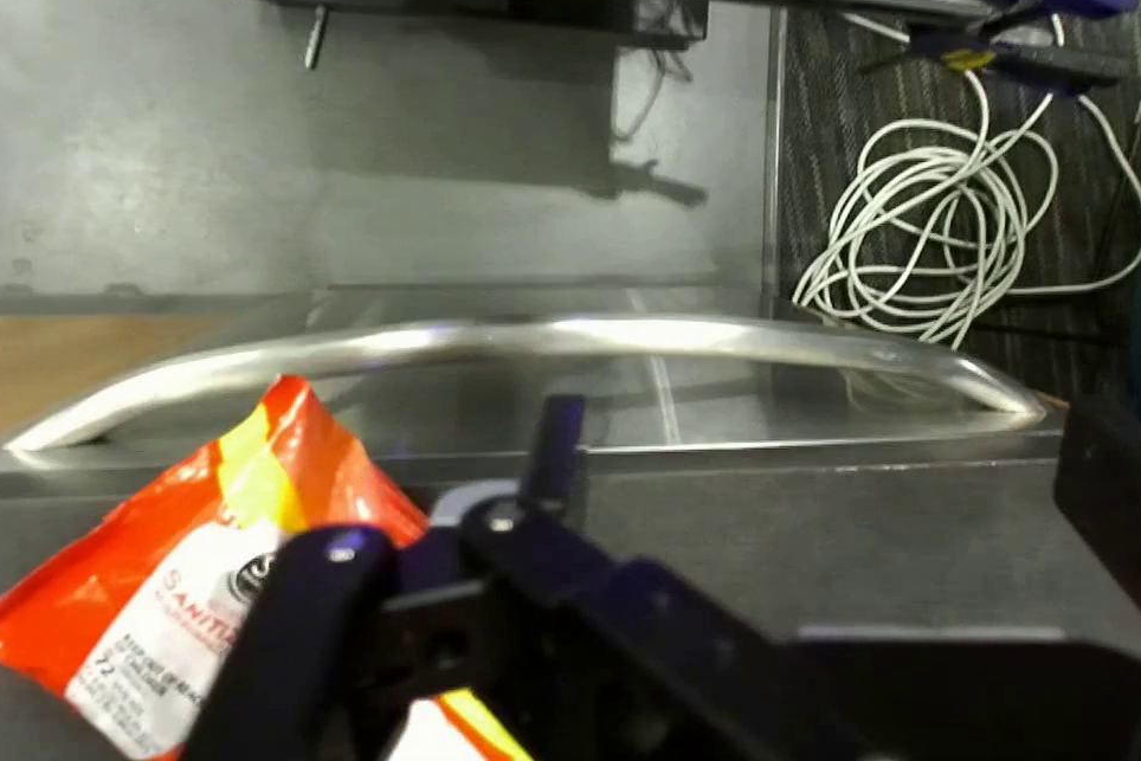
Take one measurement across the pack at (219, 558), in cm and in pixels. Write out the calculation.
Real span ≈ 14.3 cm
Endpoints: (60, 697), (357, 440)
Span in pixels = √((357 - 60)² + (697 - 440)²) = 393 px
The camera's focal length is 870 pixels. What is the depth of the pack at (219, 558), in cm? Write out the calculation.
Depth = focal length · real span / span in pixels = 870 · 14.3 / 393 = 31.7 cm
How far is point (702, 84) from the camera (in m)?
1.353
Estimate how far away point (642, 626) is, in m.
0.086
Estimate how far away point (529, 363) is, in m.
0.542
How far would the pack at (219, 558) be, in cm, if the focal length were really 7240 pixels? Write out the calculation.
Depth = focal length · real span / span in pixels = 7240 · 14.3 / 393 = 263.4 cm
